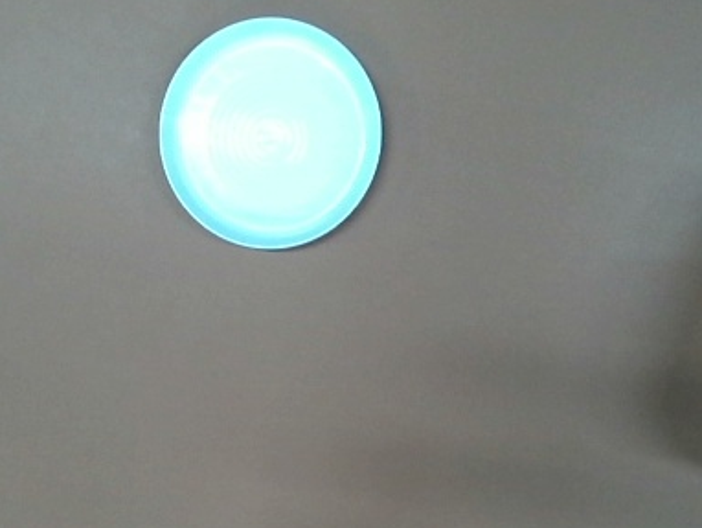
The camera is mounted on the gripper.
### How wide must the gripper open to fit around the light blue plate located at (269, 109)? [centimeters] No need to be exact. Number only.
18

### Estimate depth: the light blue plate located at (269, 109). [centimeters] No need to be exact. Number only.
59

